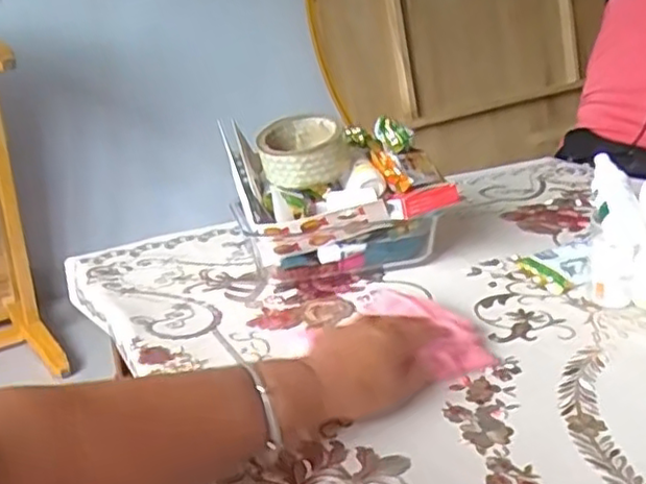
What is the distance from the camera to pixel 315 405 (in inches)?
18.22

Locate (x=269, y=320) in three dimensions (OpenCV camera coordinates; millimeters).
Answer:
(-50, 73, 646)

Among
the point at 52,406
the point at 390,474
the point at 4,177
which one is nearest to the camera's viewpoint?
the point at 52,406

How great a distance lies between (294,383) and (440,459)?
0.108m

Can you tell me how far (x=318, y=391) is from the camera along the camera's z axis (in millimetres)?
465

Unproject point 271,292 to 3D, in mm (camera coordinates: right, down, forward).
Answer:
(-52, 52, 708)

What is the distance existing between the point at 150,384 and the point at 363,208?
343 mm

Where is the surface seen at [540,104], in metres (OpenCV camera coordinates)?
(0.777, -0.491, 2.476)

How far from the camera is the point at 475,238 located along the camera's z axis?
83.6 cm

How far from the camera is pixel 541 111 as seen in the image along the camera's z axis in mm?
2454

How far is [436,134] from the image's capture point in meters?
2.152

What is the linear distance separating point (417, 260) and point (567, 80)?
2.110 meters

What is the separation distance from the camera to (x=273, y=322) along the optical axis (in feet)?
2.100

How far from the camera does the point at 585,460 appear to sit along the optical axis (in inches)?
17.47

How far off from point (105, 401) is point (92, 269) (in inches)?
17.29

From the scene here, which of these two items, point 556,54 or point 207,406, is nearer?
point 207,406

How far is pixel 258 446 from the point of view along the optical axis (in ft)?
1.360

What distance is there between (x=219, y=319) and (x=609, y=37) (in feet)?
3.330

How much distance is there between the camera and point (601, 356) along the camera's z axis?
1.830 ft

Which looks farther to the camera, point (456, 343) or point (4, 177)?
point (4, 177)

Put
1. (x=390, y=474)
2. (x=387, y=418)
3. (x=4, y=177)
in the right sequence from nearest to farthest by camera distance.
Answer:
(x=390, y=474)
(x=387, y=418)
(x=4, y=177)

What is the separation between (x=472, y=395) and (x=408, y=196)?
0.244 m

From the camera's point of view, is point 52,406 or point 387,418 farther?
point 387,418
